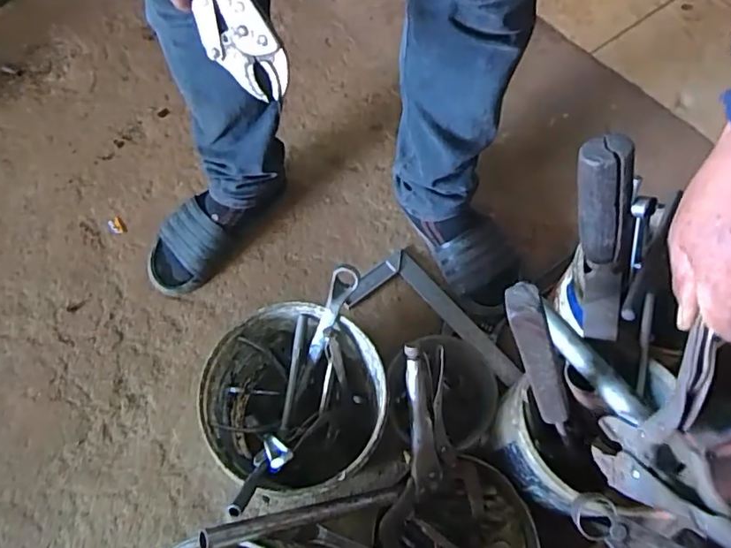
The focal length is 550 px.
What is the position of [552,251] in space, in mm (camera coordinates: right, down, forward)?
(292, -35, 869)

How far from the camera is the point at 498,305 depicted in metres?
0.78

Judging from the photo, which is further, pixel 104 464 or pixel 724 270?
pixel 104 464

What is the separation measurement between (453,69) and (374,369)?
33.5 centimetres

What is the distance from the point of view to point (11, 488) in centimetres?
69.6

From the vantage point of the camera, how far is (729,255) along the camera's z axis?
32.1 cm

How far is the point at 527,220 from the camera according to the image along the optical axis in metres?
0.89

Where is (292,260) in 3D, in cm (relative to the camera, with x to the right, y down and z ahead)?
(-11.4, -2.1, 83.9)

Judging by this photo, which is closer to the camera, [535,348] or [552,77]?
[535,348]

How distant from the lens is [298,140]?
0.93 m

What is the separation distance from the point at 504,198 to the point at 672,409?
0.55 meters

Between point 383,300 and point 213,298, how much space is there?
0.25 meters

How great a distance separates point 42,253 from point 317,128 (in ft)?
1.60

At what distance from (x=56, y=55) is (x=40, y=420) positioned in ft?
2.26

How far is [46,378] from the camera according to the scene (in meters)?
0.76

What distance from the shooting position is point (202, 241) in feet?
2.60

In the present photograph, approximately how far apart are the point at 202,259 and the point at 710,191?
0.64 m

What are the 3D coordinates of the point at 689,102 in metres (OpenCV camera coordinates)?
(0.532, -0.283, 0.925)

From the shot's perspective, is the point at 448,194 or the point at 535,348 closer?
the point at 535,348

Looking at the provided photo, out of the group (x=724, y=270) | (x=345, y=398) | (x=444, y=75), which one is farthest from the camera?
(x=345, y=398)

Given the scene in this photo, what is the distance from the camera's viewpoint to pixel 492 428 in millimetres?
674

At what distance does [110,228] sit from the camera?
0.86 m

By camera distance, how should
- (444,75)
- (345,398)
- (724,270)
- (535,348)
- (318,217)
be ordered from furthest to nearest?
(318,217) → (345,398) → (444,75) → (535,348) → (724,270)
